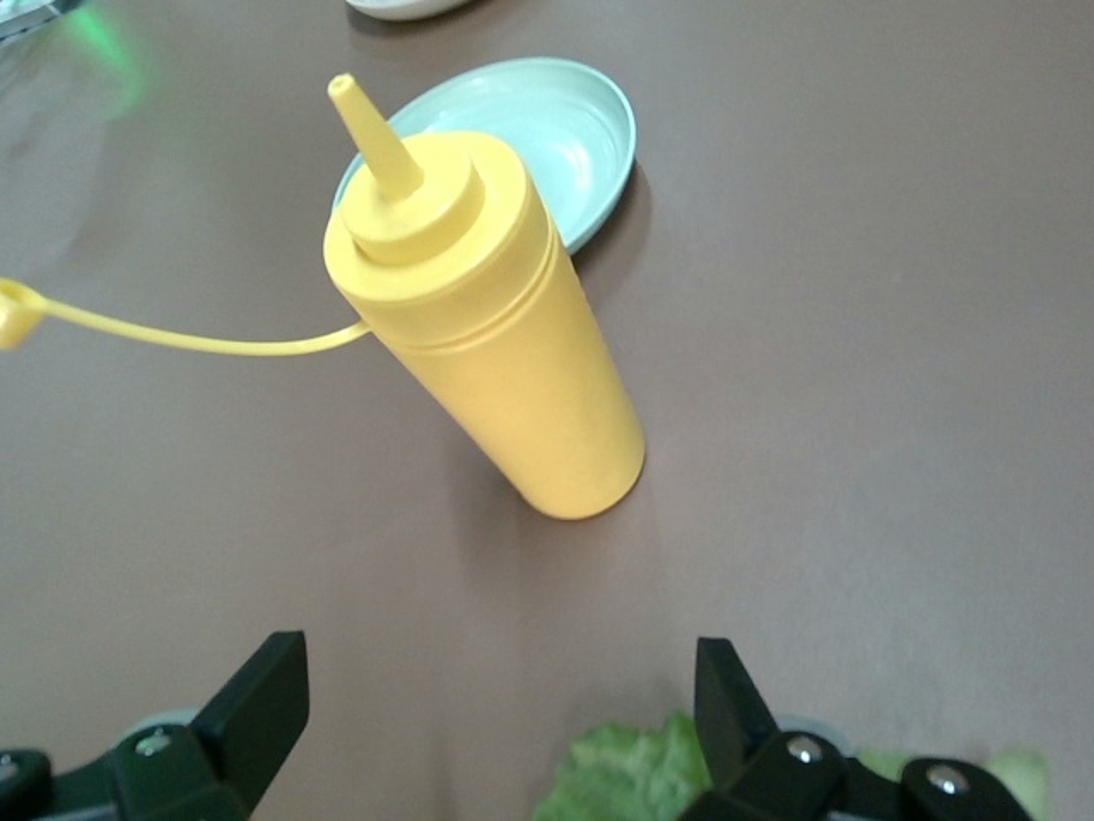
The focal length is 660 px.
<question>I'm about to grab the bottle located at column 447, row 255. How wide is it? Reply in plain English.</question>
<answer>In reality, the bottle located at column 447, row 255 is 0.06 metres wide.</answer>
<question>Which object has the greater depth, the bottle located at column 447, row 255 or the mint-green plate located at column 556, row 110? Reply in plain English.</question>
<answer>Of the bottle located at column 447, row 255 and the mint-green plate located at column 556, row 110, the one farther from the camera is the mint-green plate.</answer>
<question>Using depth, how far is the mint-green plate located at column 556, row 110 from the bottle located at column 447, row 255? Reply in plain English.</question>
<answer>The direct distance between the mint-green plate located at column 556, row 110 and the bottle located at column 447, row 255 works out to 0.31 metres.</answer>
